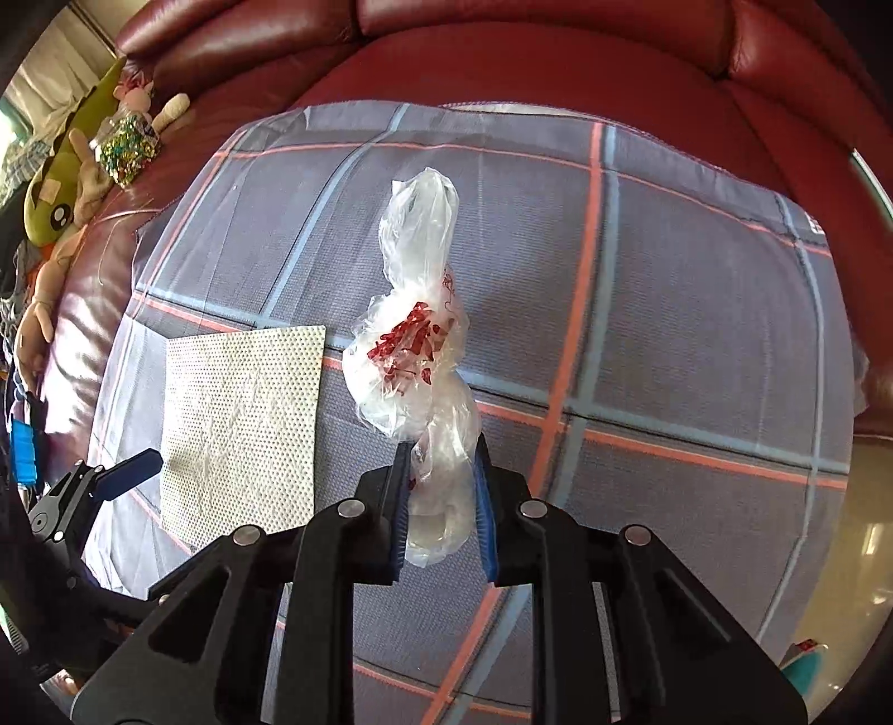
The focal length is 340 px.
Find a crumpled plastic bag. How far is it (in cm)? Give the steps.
Location: (416, 357)
Endpoints: (343, 375), (458, 364)
Apparent size = √((458 − 343)² + (375 − 364)²) = 116 px
Physical size ≈ 4.0 cm
Depth = focal length × physical size / apparent size = 340 × 4.0 / 116 = 11.7 cm
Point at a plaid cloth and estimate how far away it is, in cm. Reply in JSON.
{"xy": [670, 313], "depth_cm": 13.8}
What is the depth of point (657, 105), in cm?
26.0
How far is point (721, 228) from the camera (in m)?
0.14
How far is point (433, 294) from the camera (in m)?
0.12
